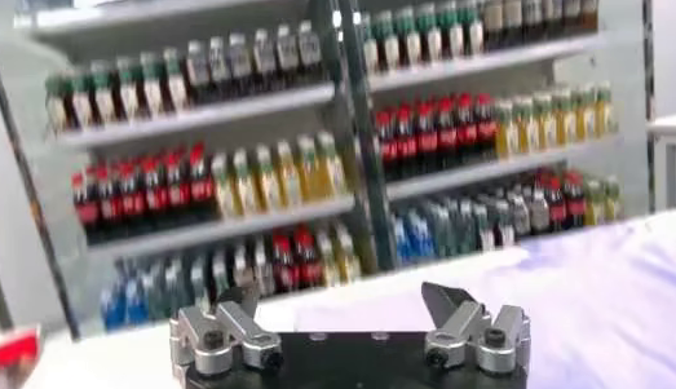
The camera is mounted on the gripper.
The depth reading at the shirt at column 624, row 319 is 40 cm.
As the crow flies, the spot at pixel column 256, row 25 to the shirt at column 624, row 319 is 119 cm.
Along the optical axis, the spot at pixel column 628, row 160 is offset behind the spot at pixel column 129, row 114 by 49 cm.
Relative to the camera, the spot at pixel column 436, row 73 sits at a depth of 120 cm.
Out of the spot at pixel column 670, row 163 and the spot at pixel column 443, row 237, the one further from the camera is the spot at pixel column 670, row 163.
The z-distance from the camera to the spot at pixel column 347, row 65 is 115 cm.
